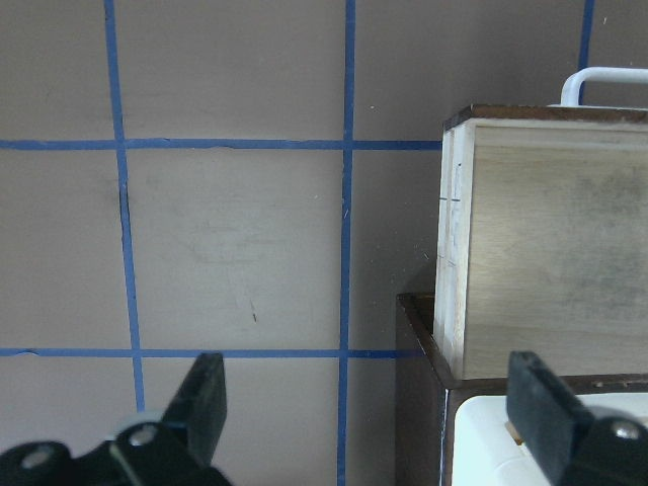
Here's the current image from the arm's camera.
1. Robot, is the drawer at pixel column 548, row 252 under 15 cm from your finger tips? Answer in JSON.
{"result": false}
